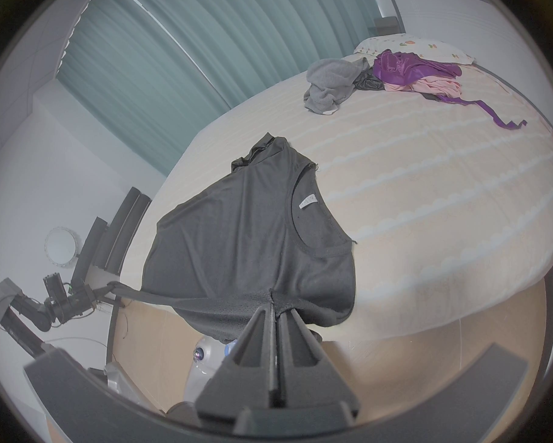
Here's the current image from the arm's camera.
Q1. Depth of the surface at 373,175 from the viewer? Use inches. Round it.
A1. 9 inches

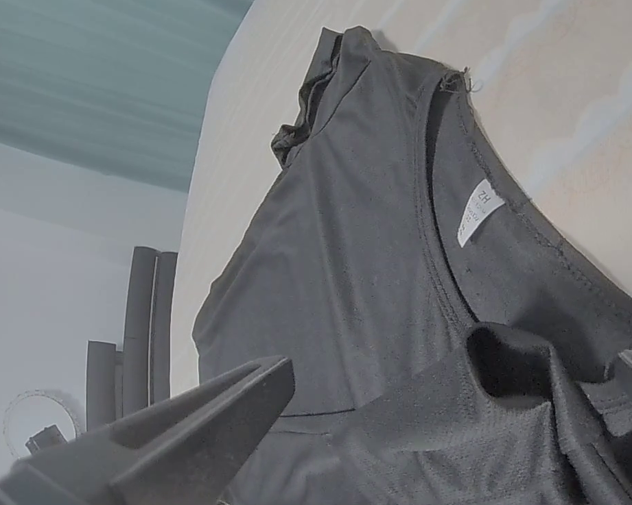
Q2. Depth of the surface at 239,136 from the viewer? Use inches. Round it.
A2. 27 inches

